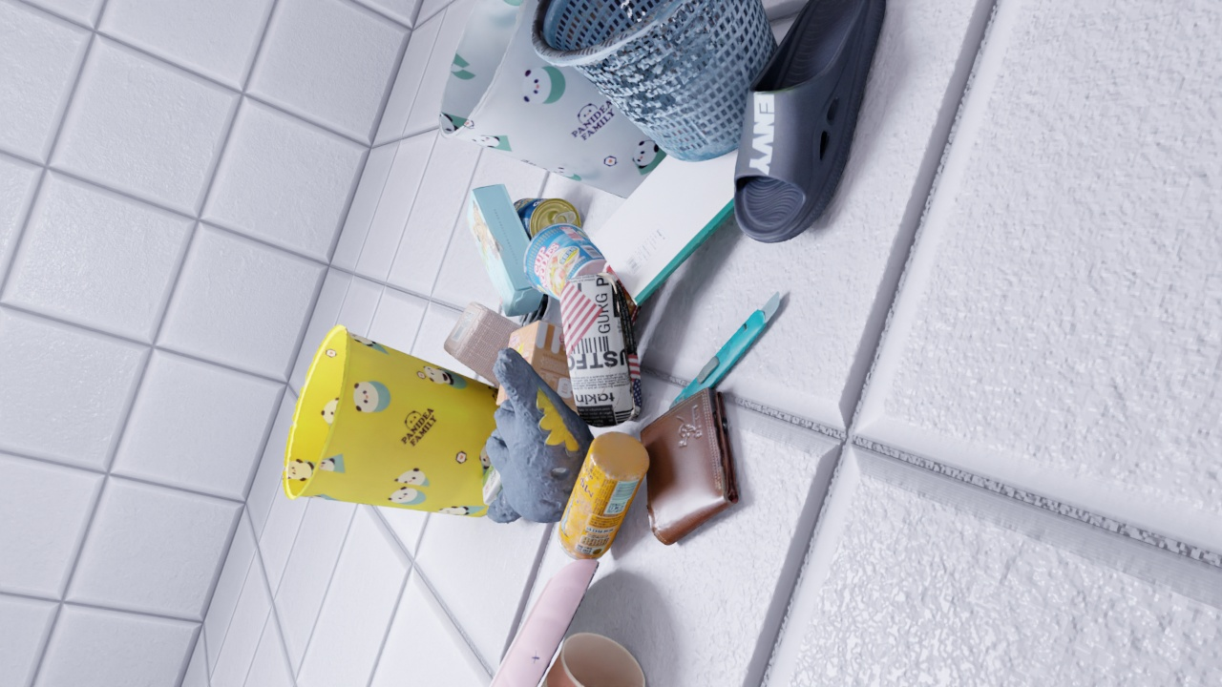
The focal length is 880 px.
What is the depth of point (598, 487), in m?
0.828
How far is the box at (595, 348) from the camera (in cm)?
93.4
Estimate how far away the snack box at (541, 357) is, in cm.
104.1
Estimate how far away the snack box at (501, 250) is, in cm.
120.7
